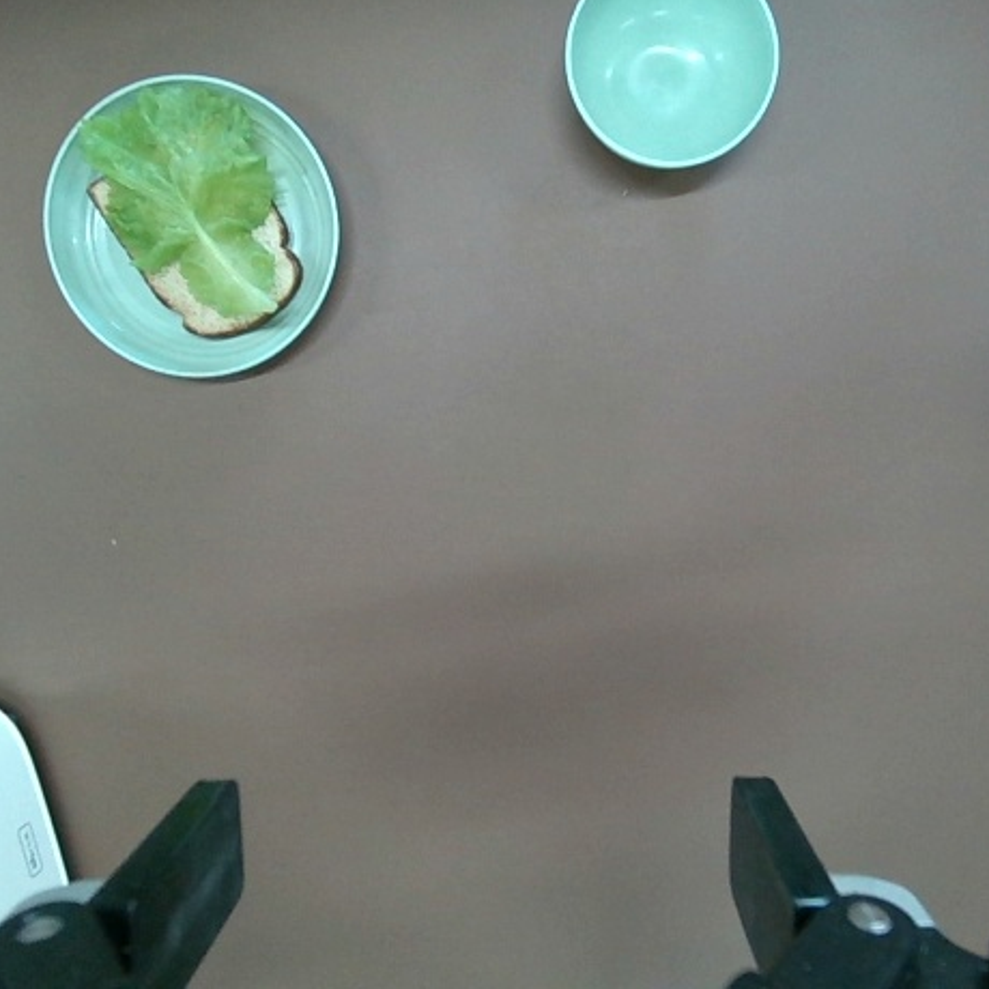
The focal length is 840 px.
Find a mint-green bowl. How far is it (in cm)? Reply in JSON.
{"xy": [674, 54], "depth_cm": 55.1}
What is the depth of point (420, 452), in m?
0.603
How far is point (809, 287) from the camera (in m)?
0.588
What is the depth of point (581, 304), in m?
0.590
